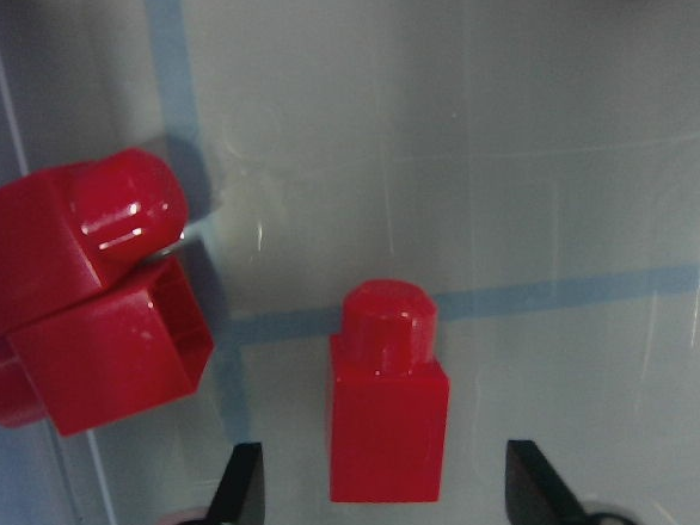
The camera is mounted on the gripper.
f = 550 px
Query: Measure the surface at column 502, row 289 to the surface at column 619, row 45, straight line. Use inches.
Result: 3.2
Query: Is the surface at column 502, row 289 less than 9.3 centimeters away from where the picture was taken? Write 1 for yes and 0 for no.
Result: 0
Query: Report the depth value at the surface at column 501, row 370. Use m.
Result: 0.190
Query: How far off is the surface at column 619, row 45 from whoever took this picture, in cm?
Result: 16.6
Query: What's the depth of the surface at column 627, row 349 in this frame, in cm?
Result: 19.2
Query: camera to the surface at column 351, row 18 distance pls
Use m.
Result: 0.157
